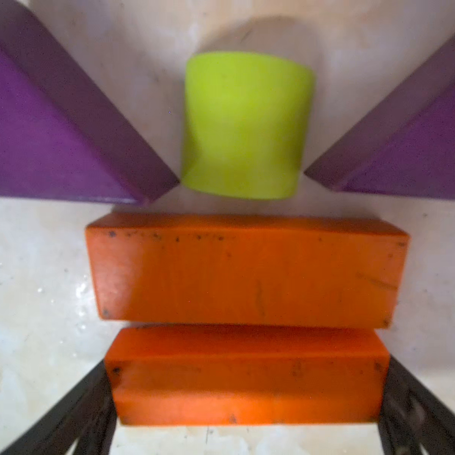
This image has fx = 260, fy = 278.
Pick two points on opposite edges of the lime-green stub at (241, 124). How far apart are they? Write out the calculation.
Actual size: about 3.3 cm
Opposite edges: (184, 119), (307, 131)
Apparent size = sqrt((307 - 184)^2 + (131 - 119)^2) = 124 px
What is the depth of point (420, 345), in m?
0.097
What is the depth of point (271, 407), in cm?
8.3
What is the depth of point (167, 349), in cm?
8.1
